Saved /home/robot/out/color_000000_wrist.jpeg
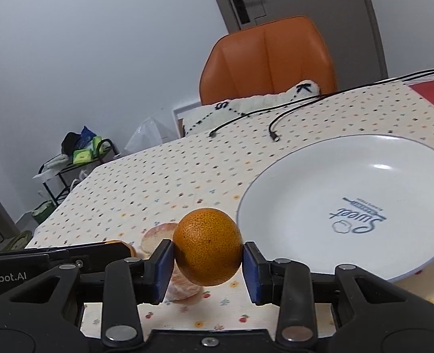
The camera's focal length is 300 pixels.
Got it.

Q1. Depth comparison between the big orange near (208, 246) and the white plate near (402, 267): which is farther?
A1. white plate

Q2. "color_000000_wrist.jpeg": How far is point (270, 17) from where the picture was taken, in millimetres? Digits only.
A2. 1485

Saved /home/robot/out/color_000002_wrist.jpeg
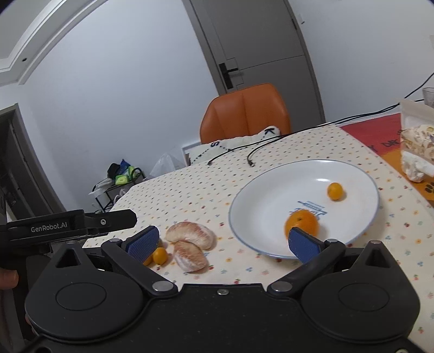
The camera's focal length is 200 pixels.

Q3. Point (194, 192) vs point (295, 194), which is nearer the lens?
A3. point (295, 194)

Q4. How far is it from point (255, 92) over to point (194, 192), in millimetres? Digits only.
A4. 662

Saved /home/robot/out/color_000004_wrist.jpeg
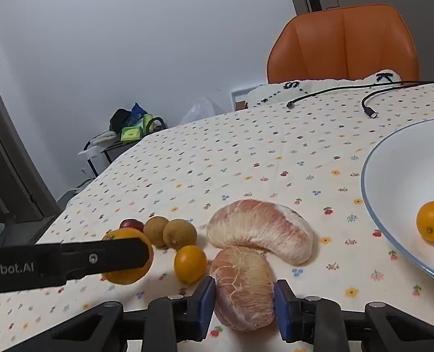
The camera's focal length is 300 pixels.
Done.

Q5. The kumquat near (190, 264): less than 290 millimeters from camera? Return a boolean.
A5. True

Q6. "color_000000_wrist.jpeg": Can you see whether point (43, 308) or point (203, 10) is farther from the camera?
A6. point (203, 10)

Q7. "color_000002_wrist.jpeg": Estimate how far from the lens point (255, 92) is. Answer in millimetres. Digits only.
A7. 896

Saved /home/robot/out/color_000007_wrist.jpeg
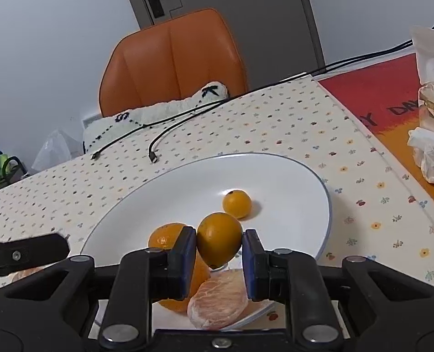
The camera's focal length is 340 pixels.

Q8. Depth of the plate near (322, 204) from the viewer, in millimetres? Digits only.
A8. 228

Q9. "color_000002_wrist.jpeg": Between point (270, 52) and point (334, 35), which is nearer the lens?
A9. point (334, 35)

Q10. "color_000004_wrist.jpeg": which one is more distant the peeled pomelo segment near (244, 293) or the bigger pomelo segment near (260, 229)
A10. bigger pomelo segment

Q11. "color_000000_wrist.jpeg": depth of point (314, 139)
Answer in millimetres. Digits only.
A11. 409

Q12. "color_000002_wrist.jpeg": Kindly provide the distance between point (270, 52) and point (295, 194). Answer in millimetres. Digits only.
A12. 1578

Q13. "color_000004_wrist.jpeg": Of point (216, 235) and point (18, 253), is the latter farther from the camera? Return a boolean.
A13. False

